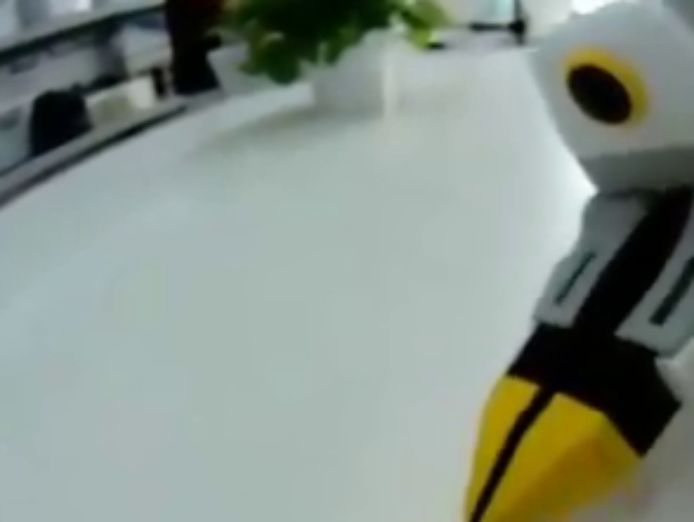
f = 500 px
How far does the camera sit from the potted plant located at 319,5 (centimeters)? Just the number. 66.6
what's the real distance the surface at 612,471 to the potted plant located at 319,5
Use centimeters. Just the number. 70.6
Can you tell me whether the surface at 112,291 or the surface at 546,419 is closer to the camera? surface at 546,419
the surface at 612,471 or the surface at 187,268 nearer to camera surface at 612,471
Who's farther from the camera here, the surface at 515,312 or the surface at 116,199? surface at 116,199
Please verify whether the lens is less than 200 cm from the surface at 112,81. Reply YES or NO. NO.
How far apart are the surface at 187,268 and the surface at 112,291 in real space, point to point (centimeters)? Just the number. 6.3
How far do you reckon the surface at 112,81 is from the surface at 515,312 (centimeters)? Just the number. 281.4
